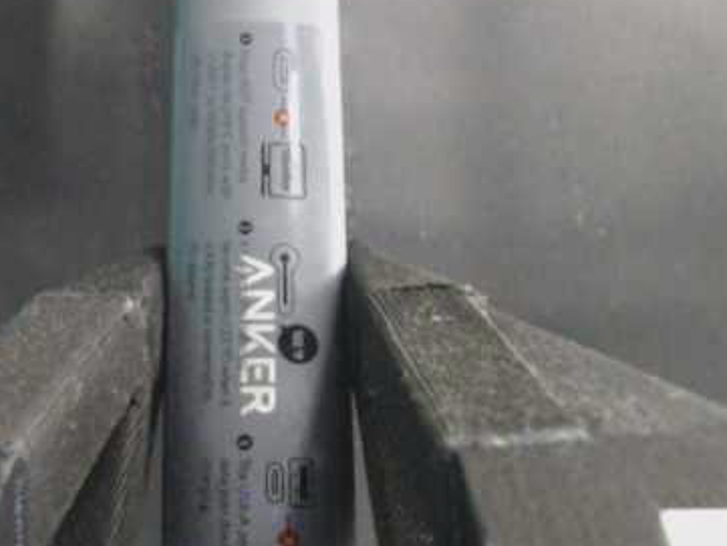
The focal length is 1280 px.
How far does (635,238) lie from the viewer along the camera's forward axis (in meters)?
0.242

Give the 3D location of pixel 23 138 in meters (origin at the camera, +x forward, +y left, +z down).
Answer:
(0.224, 0.060, -0.024)

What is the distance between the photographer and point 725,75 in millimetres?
248

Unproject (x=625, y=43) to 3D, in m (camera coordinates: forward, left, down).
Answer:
(0.245, -0.050, -0.044)

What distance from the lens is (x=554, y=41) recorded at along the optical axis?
0.796ft

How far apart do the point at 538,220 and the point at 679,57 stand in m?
0.042

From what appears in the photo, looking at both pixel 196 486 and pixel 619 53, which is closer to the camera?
pixel 196 486

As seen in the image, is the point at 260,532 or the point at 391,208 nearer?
the point at 260,532

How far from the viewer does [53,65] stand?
0.741 ft

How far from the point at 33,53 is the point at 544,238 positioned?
0.099 metres

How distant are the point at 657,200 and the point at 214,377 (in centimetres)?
12.7

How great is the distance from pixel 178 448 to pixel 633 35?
140 millimetres

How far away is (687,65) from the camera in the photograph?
0.246 metres

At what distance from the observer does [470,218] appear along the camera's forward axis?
0.237 m

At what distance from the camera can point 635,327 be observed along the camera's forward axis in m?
0.241

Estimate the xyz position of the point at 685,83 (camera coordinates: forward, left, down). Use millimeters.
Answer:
(246, -61, -36)

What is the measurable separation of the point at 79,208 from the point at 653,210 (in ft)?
0.348

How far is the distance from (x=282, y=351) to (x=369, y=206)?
0.094 meters

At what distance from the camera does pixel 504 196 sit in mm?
239

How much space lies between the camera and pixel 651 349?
0.241 meters

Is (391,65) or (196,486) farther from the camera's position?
(391,65)
